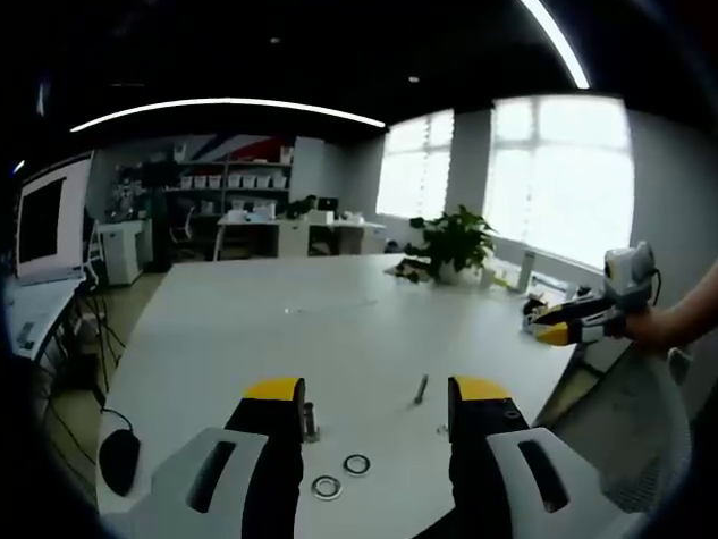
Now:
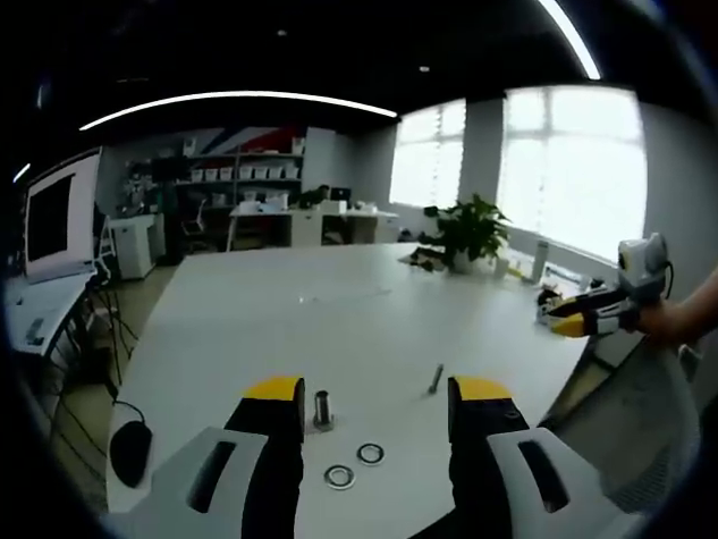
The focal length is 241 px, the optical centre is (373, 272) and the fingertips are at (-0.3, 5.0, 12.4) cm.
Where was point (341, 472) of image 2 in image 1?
[327, 483]
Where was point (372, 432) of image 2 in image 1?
[359, 443]
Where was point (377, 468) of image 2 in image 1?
[363, 478]
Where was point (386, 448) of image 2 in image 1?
[372, 459]
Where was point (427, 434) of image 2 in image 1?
[414, 444]
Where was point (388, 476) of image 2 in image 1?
[376, 485]
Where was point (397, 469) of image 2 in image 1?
[385, 479]
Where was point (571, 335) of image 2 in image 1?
[556, 344]
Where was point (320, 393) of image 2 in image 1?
[306, 404]
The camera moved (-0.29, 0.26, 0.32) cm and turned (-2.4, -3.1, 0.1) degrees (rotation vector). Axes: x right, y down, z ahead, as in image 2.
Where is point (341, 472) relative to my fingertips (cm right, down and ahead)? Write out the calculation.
Match in image 1: (327, 483)
Lens distortion: too large to triangulate
Estimated depth ≈ 21.2 cm
Right of the camera ≈ -3.9 cm
Down from the camera ≈ 24.0 cm
From the fingertips = (right, down, depth) - fingertips = (-3.9, 24.0, 21.2) - (-0.3, 5.0, 12.4) = (-3.6, 19.0, 8.8) cm
Between the fingers? no
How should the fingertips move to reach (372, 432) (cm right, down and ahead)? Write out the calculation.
Match in image 1: (359, 443)
Lens distortion: too large to triangulate
Estimated depth ≈ 27.9 cm
Right of the camera ≈ -0.1 cm
Down from the camera ≈ 22.1 cm
From the fingertips = (right, down, depth) - fingertips = (-0.1, 22.1, 27.9) - (-0.3, 5.0, 12.4) = (0.2, 17.1, 15.5) cm
Between the fingers? no
